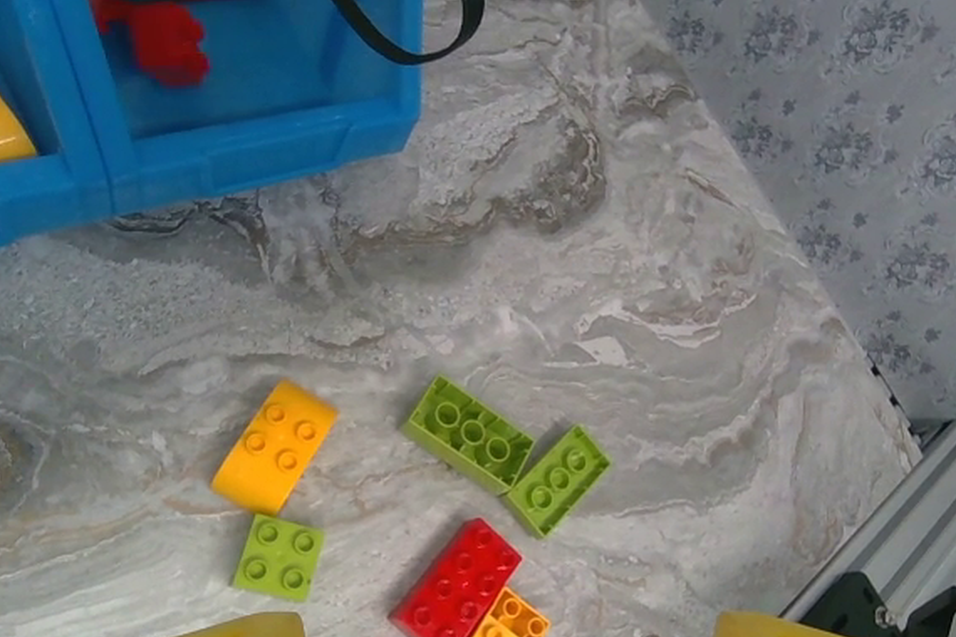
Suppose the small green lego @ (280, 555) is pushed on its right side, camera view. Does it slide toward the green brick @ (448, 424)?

no

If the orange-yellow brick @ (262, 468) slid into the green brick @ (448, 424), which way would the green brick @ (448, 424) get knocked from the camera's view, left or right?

right

